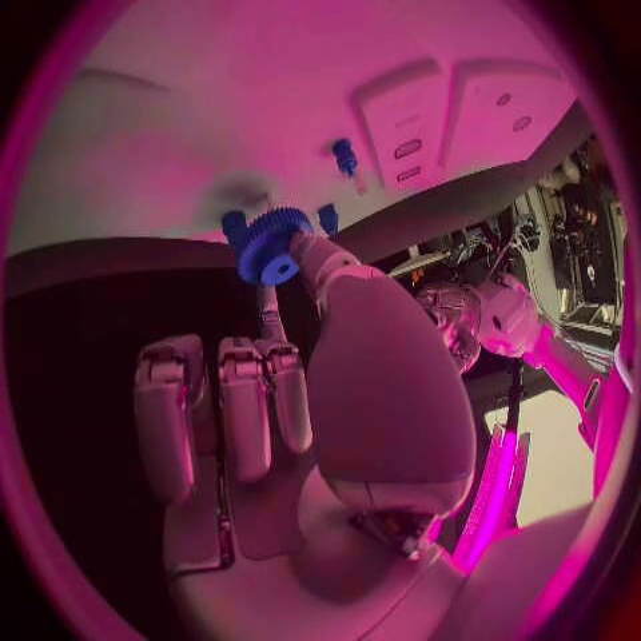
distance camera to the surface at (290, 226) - 10.5 cm
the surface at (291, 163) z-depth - 10.8 cm
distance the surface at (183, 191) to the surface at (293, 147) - 7.6 cm
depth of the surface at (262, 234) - 10.1 cm
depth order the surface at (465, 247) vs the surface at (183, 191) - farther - The surface at (465, 247)
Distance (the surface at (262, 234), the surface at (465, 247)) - 135.9 cm
